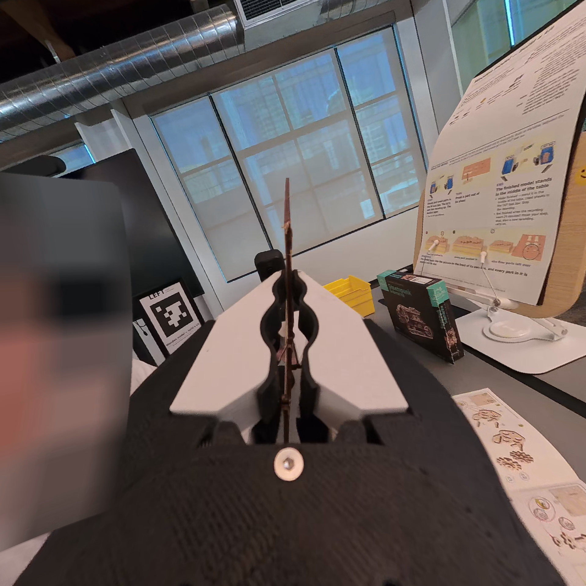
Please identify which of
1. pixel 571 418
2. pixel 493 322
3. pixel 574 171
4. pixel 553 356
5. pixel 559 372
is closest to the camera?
pixel 574 171

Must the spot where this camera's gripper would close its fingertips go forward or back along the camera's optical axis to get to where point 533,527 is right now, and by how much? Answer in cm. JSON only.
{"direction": "forward", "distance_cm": 9.2}

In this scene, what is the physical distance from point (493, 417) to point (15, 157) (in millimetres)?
4153

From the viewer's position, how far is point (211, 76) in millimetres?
2631

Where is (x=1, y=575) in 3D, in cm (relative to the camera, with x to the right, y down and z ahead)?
(-28.3, 27.4, 23.8)

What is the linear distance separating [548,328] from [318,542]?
0.583m

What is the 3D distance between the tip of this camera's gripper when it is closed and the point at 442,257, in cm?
48.5

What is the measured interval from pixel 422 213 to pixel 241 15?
246.2 centimetres

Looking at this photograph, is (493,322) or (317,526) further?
(493,322)

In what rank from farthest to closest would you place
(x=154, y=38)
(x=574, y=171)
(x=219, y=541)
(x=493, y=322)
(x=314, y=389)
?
(x=154, y=38)
(x=493, y=322)
(x=574, y=171)
(x=314, y=389)
(x=219, y=541)

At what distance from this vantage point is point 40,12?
1.897 metres

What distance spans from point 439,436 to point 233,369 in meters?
0.057

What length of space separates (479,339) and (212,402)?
61.7cm

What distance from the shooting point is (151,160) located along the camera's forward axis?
2.798 meters

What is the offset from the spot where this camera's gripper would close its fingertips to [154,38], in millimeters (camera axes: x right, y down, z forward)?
(-1109, -2035, 1824)

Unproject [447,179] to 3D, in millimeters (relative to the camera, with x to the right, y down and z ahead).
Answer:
(311, -229, 495)

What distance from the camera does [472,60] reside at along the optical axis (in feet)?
8.611

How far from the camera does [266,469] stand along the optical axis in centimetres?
4.9

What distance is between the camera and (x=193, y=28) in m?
1.987

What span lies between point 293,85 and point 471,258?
3.386 metres

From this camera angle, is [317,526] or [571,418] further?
[571,418]

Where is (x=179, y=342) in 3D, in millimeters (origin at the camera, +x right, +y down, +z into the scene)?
(-499, 220, 1082)

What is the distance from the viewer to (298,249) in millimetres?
3264

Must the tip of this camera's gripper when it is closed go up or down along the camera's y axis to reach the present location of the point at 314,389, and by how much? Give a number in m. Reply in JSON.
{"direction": "down", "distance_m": 0.041}

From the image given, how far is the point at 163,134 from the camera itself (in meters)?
2.820

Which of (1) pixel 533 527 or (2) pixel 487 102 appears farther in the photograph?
(2) pixel 487 102

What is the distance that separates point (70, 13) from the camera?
2100mm
